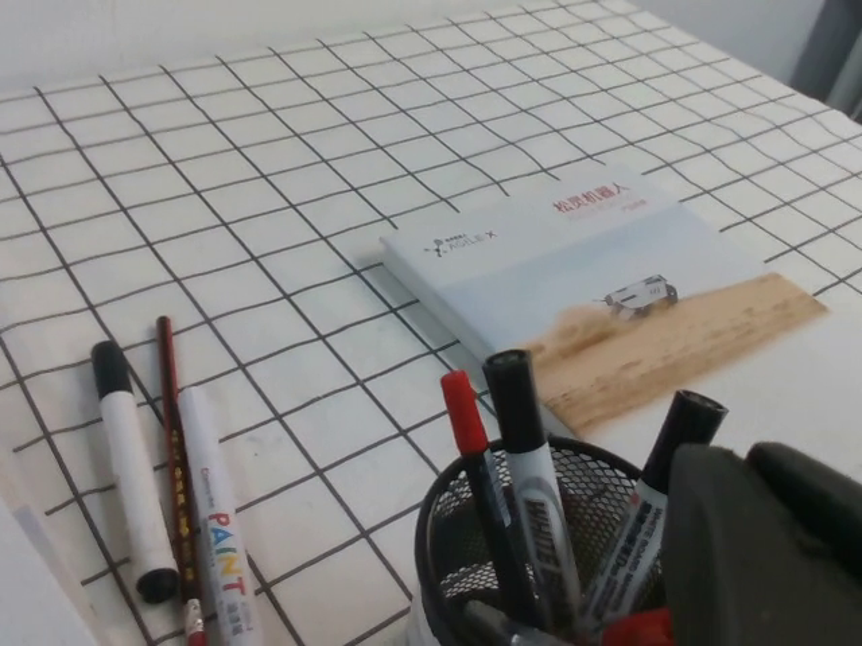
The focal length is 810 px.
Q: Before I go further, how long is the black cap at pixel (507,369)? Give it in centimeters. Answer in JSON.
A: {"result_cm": 3.3}
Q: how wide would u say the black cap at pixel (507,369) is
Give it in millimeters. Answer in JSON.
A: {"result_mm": 14}
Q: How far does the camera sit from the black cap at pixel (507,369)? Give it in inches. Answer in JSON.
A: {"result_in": 10.0}
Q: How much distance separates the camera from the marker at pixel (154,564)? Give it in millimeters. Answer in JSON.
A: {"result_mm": 316}
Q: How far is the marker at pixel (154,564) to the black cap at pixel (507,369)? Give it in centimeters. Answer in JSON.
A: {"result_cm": 16.3}
